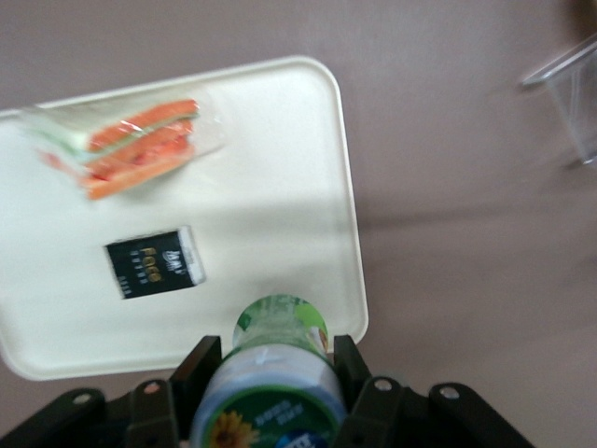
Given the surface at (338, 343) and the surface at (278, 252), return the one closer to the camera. surface at (338, 343)
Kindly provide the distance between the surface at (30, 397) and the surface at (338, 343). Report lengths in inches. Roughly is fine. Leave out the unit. 17
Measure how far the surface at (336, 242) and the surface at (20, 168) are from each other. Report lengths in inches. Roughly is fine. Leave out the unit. 12
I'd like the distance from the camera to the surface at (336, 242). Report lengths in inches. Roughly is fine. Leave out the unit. 13
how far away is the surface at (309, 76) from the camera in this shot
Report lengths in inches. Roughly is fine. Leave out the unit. 12
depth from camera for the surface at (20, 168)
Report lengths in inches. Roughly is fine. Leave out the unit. 13
